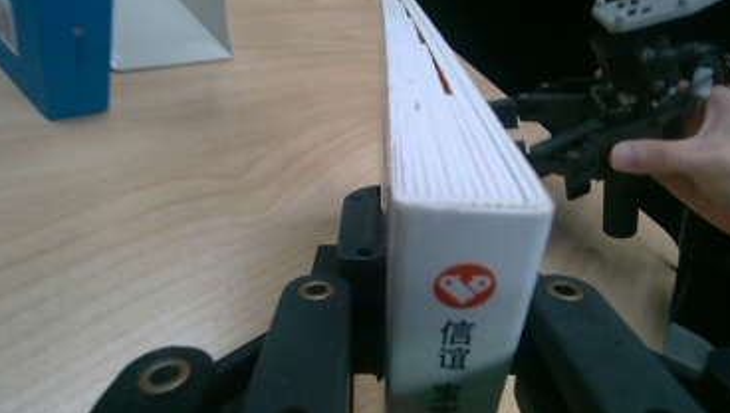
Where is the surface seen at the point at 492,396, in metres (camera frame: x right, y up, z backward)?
(0.022, -0.032, -0.073)

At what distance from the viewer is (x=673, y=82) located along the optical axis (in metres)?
0.245

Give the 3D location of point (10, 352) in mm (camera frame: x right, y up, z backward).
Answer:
(-117, -48, -144)

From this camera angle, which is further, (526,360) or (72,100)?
(72,100)

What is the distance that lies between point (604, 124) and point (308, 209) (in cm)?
18.7

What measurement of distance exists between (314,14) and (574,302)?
1.288ft

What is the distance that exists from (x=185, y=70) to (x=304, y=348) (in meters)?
0.257

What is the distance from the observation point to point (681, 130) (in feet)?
0.827

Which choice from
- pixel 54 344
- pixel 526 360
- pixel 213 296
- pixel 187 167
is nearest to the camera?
pixel 526 360

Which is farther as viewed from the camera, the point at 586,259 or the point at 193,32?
the point at 586,259

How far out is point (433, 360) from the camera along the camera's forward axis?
0.223ft

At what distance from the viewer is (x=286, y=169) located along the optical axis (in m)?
0.255

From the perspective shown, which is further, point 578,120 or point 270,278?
point 578,120

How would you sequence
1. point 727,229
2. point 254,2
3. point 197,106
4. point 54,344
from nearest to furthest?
point 54,344 < point 197,106 < point 727,229 < point 254,2

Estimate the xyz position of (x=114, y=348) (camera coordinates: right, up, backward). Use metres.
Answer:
(-0.091, -0.051, -0.157)

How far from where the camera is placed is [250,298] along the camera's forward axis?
0.193 m

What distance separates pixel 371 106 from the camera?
343mm

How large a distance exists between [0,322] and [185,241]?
6.9 centimetres

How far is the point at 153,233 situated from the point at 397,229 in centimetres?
16.8

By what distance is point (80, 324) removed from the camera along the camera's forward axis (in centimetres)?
15.7

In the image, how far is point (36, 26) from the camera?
6.76 inches

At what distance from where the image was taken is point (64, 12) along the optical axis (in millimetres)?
172

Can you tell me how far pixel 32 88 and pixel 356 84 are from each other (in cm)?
21.7
